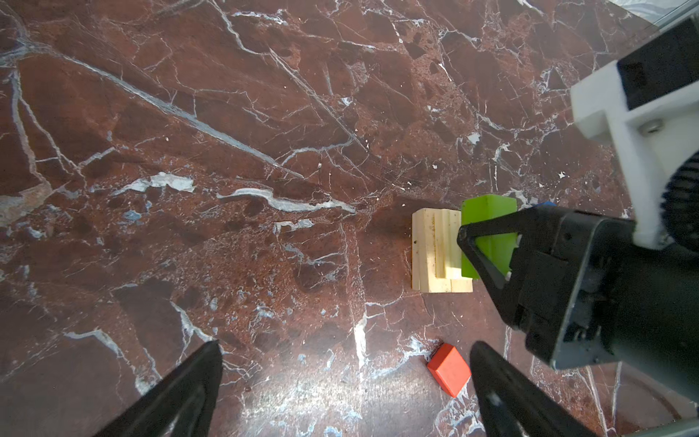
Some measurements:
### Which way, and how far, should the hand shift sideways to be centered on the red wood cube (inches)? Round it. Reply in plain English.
4 in to the right, more or less.

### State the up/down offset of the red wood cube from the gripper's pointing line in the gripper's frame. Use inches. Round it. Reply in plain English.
A correction of 5 in down.

